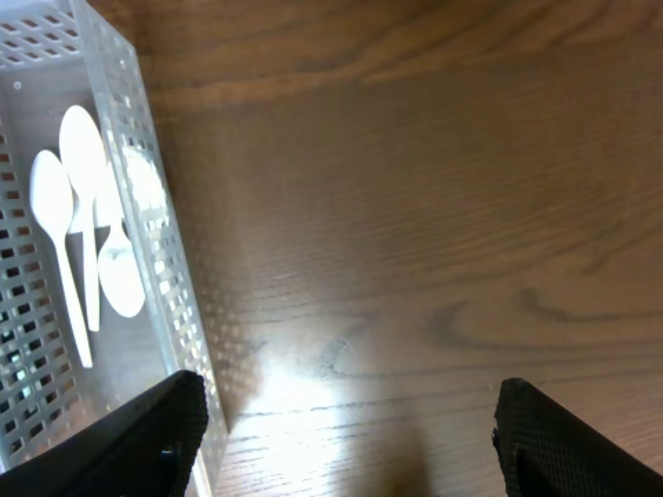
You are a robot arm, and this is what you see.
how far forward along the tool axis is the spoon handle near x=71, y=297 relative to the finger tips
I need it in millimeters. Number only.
222
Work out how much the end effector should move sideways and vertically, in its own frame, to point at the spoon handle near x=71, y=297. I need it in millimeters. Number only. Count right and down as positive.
[-215, 107]
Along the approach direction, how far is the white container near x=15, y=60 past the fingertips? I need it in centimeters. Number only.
26
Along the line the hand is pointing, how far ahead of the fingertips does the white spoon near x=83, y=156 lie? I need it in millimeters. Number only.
249
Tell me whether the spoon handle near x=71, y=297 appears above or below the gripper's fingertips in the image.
above
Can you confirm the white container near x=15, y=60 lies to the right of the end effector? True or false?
false
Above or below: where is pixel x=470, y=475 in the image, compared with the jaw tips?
below
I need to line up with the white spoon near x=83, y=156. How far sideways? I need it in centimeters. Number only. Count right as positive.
-19
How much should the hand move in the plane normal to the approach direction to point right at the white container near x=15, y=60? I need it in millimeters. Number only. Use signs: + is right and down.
[-234, -61]
